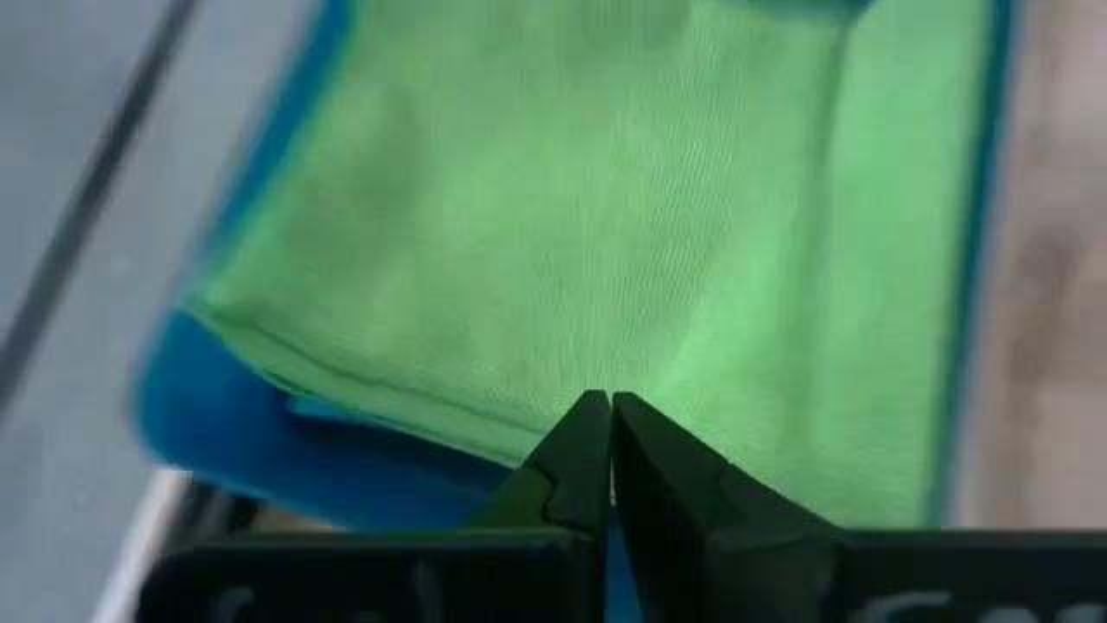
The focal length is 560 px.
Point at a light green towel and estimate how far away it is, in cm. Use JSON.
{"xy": [613, 192], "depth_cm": 15.9}
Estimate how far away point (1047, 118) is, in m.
0.200
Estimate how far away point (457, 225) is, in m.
0.157
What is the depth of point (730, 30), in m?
0.166
